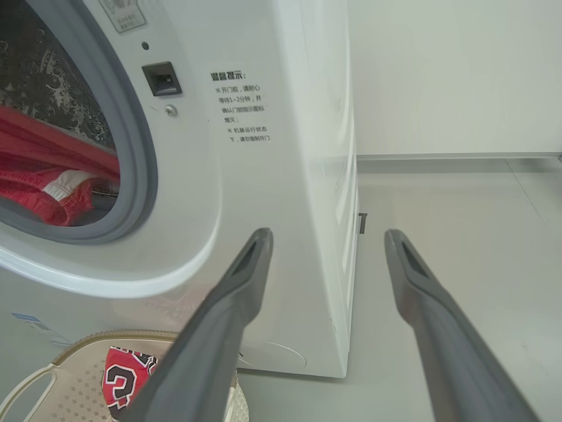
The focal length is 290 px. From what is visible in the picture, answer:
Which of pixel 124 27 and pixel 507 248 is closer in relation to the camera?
pixel 124 27

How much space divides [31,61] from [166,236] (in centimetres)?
47.5

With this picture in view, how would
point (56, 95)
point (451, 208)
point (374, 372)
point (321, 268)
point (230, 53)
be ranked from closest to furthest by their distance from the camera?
point (230, 53), point (321, 268), point (374, 372), point (56, 95), point (451, 208)

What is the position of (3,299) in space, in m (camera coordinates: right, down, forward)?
(-0.443, 0.141, 0.489)

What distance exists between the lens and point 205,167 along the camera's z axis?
0.788ft

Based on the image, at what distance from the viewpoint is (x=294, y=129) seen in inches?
7.41

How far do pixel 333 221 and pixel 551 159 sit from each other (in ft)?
2.972

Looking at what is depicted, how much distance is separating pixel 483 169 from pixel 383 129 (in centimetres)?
35.3

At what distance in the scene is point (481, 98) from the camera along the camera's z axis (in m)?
0.654

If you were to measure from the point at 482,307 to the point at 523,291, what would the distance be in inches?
3.60

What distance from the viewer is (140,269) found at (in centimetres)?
37.0

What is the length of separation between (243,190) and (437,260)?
0.527m

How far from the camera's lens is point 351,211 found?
1.736 feet

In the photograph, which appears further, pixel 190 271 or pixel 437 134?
pixel 437 134

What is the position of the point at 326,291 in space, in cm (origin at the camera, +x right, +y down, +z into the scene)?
(4.7, 8.3, 29.4)

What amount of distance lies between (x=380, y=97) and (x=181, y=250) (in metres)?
0.628

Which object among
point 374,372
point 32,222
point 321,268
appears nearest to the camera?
point 321,268

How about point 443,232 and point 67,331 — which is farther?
point 443,232

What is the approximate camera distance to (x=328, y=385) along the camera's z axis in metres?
0.446

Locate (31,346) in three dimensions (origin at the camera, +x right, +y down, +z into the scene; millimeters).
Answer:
(-521, 282, 637)

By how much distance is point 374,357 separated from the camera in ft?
1.518

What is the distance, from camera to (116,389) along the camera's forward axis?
0.383 m

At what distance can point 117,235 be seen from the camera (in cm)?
33.0
